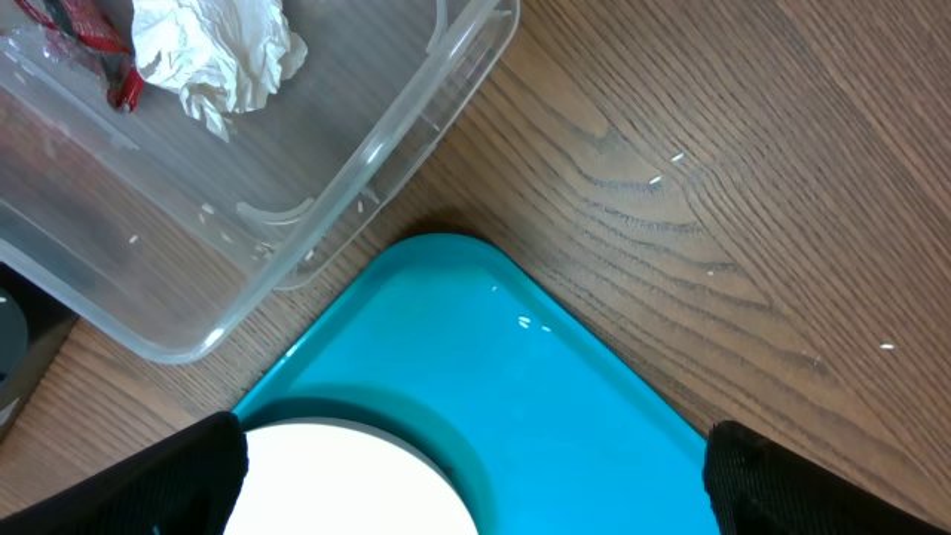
[request] Along the approach axis only, how far from the fingertips to the white tissue seen at column 219, row 51?
[reply] ~135 millimetres
[request] Does the white tissue seen at column 219, row 51 appear on the left or right relative to the tool tip?
[reply] left
[request] Which way in the onboard image, up or down, gets the tool pointing at the white tissue seen at column 219, row 51?
[reply] up
